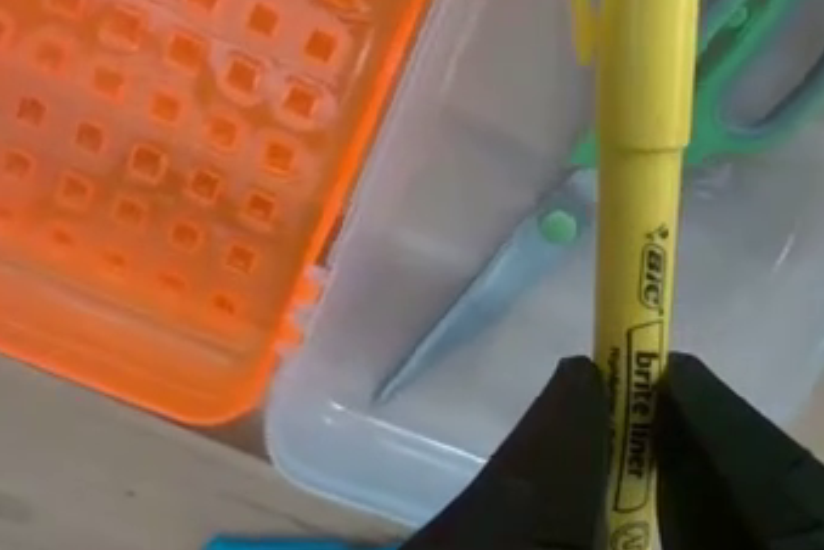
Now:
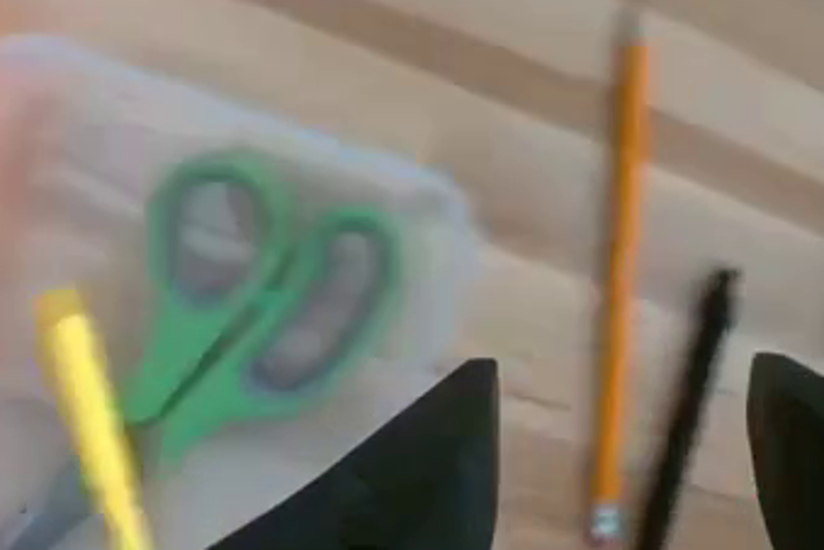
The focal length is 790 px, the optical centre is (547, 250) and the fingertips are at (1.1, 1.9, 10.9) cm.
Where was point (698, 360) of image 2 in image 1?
out of view
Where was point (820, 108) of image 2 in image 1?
out of view
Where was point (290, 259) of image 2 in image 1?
out of view
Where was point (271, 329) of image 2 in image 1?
[743, 58]
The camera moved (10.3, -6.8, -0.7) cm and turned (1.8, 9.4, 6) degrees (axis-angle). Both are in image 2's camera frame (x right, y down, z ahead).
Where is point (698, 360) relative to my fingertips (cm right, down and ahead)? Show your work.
In image 1: out of view, so can't triangulate
Depth ~ 27.7 cm
Right of the camera = (x - centre x) * depth / focal length = (698 - 547) * 27.7 / 790 = 5.3 cm
Down from the camera = (y - centre y) * depth / focal length = (360 - 250) * 27.7 / 790 = 3.9 cm
From the fingertips = (right, down, depth) - fingertips = (5.3, 3.9, 27.7) - (1.1, 1.9, 10.9) = (4.2, 2.0, 16.8) cm
Between the fingers? no
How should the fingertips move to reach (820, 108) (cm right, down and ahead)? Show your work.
In image 1: out of view, so can't triangulate
Depth ~ 26.8 cm
Right of the camera = (x - centre x) * depth / focal length = (820 - 547) * 26.8 / 790 = 9.3 cm
Down from the camera = (y - centre y) * depth / focal length = (108 - 250) * 26.8 / 790 = -4.8 cm
From the fingertips = (right, down, depth) - fingertips = (9.3, -4.8, 26.8) - (1.1, 1.9, 10.9) = (8.2, -6.7, 15.9) cm
Between the fingers? no
